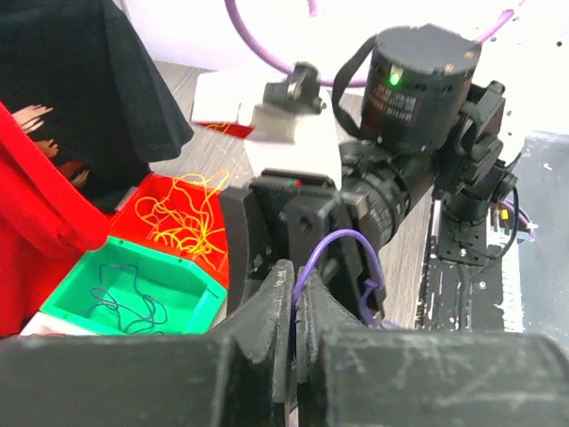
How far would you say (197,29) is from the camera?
883 millimetres

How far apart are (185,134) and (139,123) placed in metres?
0.091

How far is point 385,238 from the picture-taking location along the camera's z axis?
236mm

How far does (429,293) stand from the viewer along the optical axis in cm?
56.1

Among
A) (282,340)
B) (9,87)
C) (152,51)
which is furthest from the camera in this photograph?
(152,51)

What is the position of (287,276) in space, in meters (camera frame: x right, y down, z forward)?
(0.001, 0.019, 0.124)

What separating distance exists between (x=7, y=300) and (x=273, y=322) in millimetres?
507

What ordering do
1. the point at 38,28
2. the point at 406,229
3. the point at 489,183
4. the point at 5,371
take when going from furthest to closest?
the point at 406,229, the point at 489,183, the point at 38,28, the point at 5,371

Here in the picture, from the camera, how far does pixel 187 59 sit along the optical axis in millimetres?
948

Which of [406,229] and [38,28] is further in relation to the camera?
[406,229]

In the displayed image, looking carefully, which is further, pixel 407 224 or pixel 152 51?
pixel 152 51

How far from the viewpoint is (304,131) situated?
196 millimetres

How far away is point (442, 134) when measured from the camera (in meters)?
0.234

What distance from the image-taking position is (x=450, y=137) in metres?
0.274

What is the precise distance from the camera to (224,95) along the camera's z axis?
0.184m

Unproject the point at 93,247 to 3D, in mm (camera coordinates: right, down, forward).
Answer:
(-221, 40, 477)

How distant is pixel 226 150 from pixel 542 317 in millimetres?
569

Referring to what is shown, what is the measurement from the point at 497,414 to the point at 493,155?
0.318 m

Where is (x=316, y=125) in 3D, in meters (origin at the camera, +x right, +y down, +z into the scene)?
(0.016, -0.042, 0.197)

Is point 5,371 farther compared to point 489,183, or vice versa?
point 489,183

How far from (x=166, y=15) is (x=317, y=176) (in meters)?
0.832

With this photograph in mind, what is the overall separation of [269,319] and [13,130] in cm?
37.3

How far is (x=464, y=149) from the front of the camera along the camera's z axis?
0.283m
